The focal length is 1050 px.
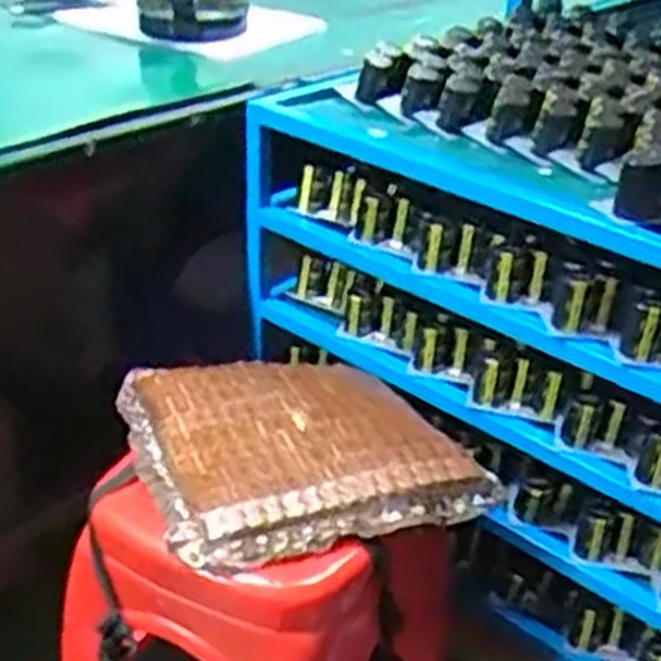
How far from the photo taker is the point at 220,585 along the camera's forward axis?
0.891 metres

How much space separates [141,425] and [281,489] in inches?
7.02

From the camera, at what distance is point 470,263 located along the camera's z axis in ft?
3.614

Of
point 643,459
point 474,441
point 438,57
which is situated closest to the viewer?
point 643,459

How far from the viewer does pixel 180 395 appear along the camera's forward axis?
1.073 metres

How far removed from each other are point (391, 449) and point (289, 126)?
0.385 m

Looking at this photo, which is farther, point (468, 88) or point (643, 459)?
point (468, 88)

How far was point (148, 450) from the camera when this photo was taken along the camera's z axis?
101.5 cm

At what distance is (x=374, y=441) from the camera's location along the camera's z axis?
102.2 centimetres

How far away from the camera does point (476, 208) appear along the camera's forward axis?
1073mm

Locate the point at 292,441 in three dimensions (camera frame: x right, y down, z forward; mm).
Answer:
(-37, 109, 1021)

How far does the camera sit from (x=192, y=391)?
108.5cm

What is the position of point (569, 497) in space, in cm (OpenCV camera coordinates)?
(24.9, 17.4, 108.7)

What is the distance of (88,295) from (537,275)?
165.5 cm

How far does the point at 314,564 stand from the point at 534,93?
558 millimetres

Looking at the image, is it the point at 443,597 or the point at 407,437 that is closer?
the point at 407,437

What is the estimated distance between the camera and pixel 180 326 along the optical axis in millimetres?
2394

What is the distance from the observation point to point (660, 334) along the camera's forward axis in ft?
3.130

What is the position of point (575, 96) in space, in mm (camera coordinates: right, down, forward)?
(261, -250, 1134)

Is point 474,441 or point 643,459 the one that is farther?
point 474,441

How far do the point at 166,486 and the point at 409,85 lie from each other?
544mm

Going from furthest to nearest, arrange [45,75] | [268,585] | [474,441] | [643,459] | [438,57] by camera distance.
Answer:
[45,75] → [438,57] → [474,441] → [643,459] → [268,585]

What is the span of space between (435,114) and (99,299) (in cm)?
148.0
